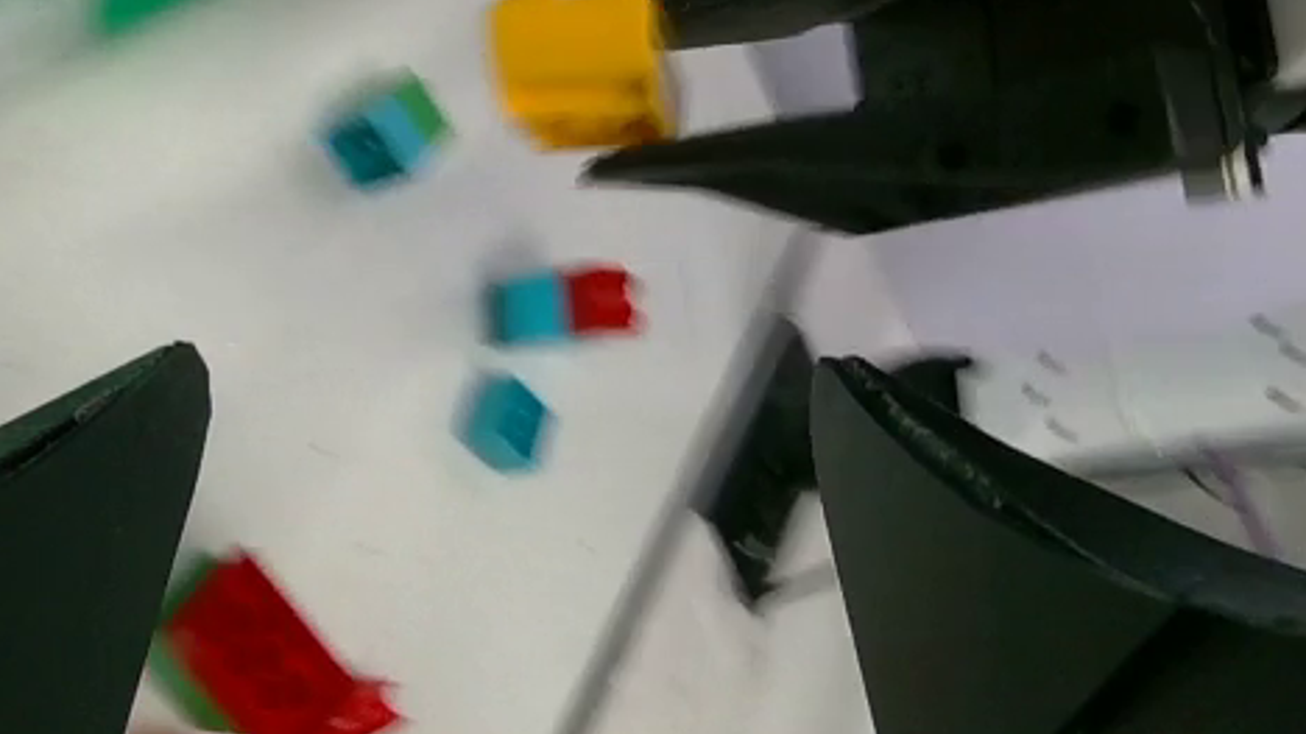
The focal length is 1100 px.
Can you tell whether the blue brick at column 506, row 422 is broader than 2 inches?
no
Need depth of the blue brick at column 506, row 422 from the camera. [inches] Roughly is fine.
The blue brick at column 506, row 422 lies at roughly 19 inches from the camera.
